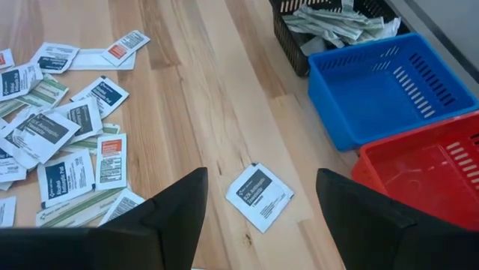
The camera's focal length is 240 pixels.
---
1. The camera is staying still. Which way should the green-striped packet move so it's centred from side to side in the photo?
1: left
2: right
2
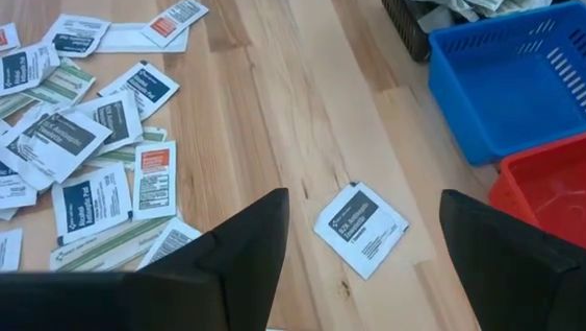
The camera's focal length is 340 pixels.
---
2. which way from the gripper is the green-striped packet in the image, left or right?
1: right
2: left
2
